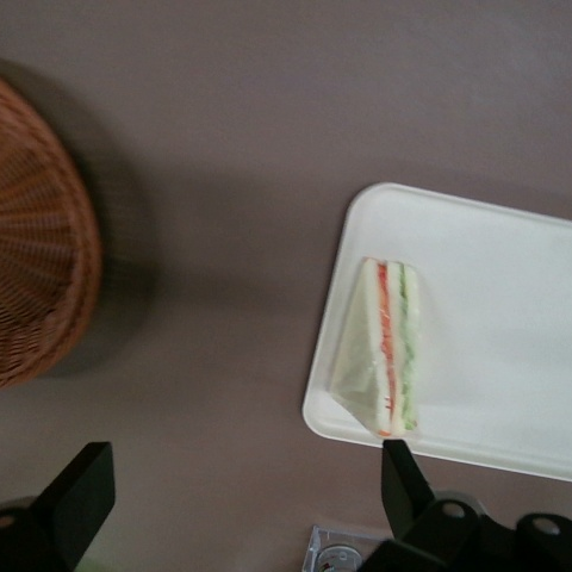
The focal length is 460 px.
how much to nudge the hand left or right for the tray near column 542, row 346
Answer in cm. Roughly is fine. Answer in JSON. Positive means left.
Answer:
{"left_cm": -24}
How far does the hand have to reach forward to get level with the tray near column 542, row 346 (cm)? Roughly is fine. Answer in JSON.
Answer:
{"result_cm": 27}
